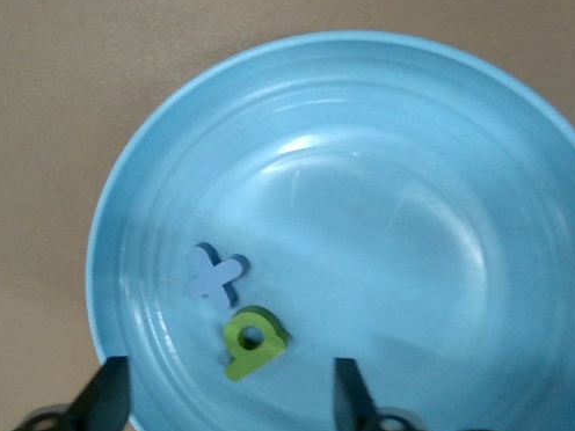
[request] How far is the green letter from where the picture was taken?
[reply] 19.3 centimeters
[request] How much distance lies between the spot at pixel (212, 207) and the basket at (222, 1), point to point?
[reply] not visible
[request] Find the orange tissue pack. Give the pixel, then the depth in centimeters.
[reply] not in the image
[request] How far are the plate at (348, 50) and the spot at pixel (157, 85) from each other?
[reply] 8.2 centimeters
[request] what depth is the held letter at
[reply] held letter not visible
